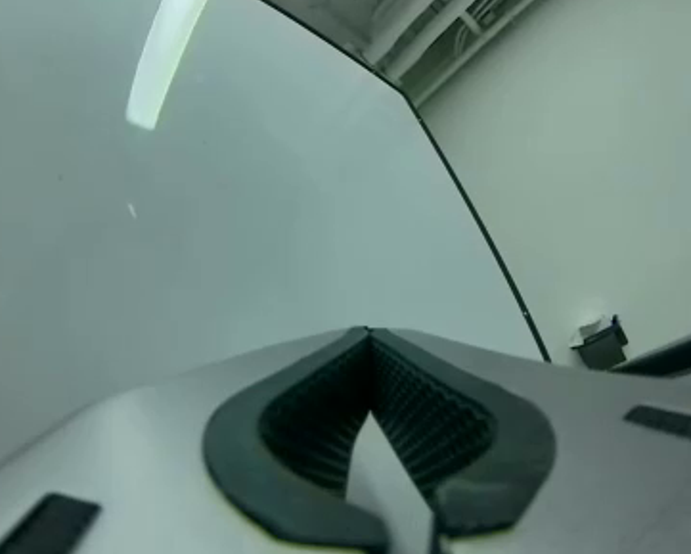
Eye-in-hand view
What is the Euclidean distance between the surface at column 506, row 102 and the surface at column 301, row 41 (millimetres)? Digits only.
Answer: 1294
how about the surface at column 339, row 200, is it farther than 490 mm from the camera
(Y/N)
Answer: N
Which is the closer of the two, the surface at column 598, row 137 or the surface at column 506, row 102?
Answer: surface at column 598, row 137
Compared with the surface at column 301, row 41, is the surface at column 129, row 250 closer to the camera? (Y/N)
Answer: Y
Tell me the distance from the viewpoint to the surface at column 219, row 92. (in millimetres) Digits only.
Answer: 180
